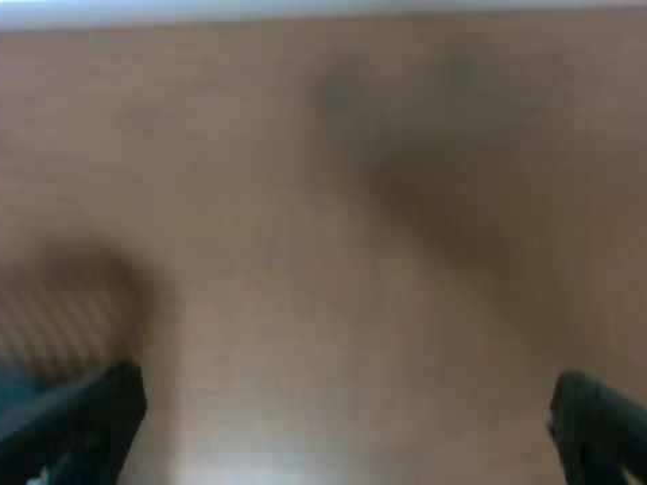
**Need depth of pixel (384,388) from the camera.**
26.9 cm

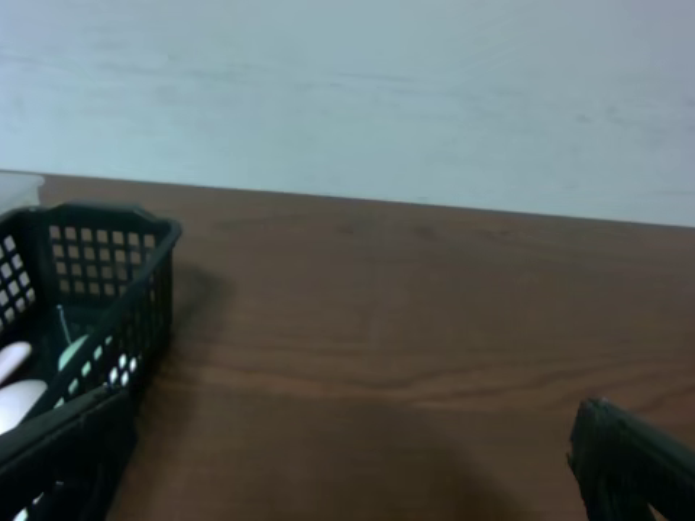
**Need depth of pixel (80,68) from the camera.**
53.9 cm

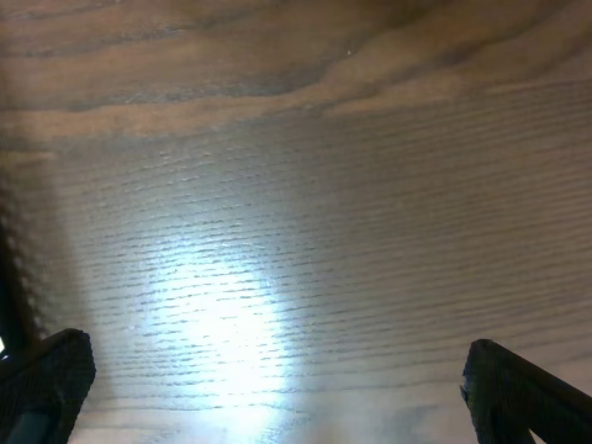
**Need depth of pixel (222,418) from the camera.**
25.0 cm

